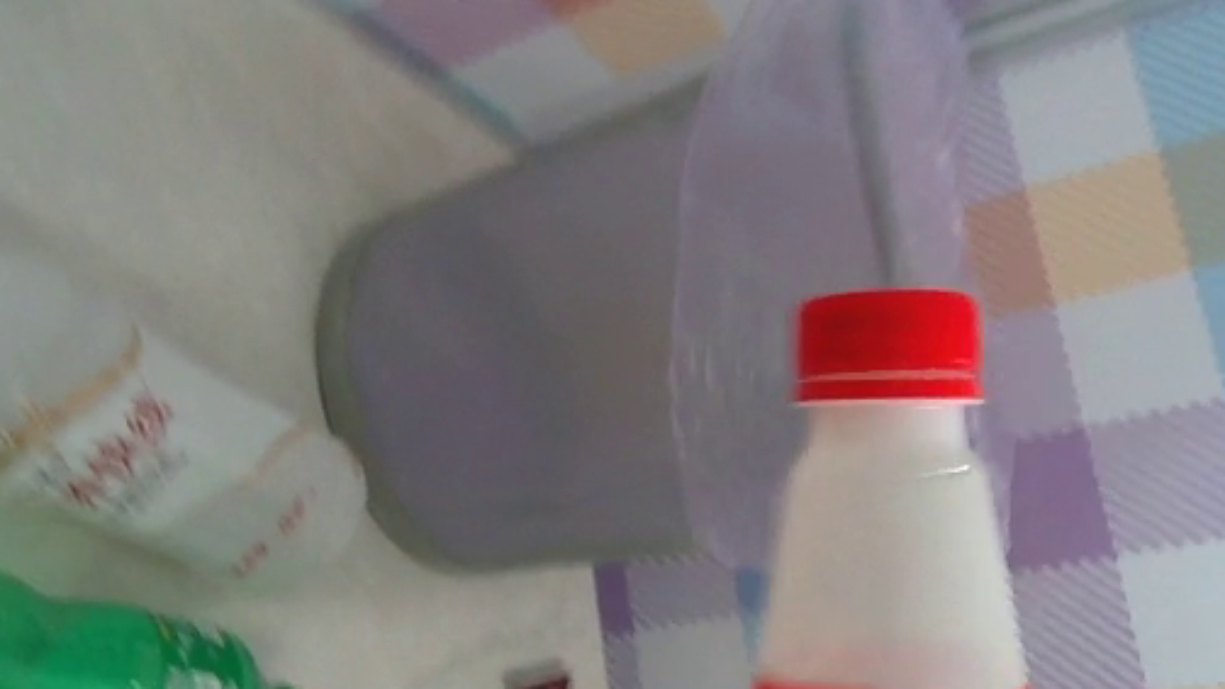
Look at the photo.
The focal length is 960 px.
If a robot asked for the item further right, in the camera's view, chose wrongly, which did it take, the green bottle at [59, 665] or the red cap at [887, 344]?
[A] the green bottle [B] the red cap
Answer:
A
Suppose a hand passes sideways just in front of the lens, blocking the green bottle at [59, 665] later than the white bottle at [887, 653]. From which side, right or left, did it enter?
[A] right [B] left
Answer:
A
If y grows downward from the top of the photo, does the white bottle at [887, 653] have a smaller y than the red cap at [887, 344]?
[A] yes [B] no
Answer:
B
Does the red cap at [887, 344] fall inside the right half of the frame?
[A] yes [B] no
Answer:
A
